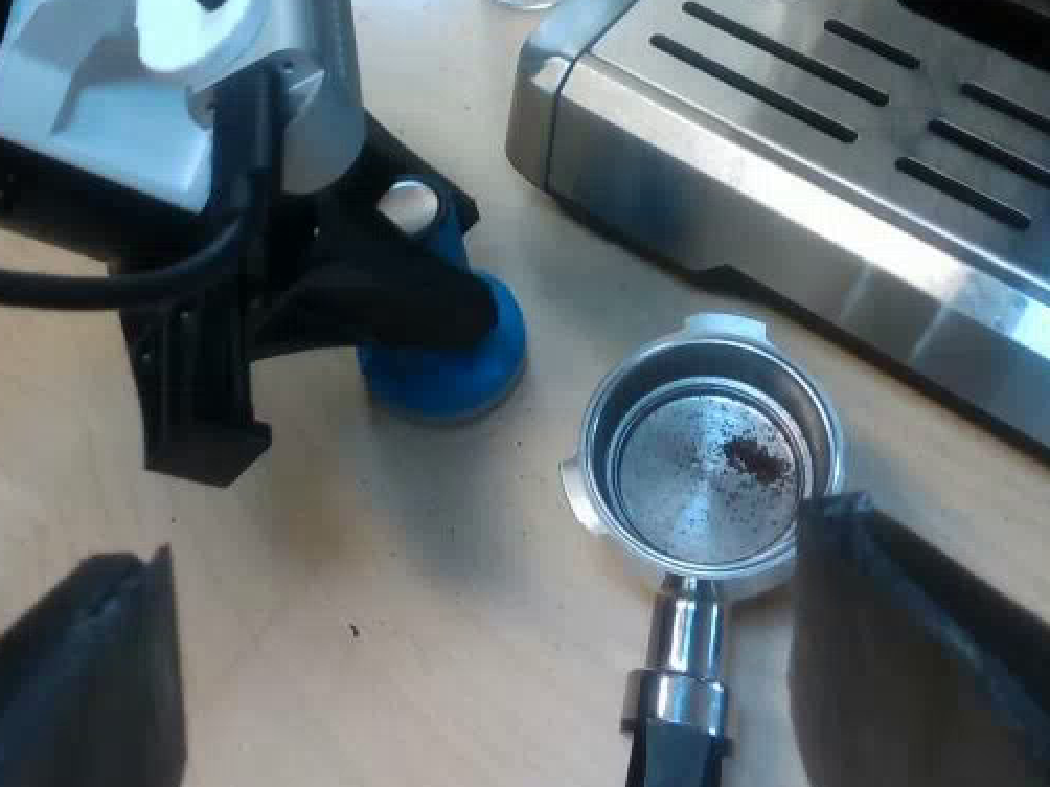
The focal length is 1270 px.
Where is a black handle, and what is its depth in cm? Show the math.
Pixel: (674, 758)
Endpoints: (629, 762), (718, 776)
Size in the image = √((718 − 629)² + (776 − 762)²) = 90 px
Actual size ≈ 2.0 cm
Distance from the camera = focal length × actual size / size in the image = 1270 × 2.0 / 90 = 28.2 cm
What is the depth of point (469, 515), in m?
0.359
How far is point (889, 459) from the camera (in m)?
0.352
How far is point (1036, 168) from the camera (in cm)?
32.9
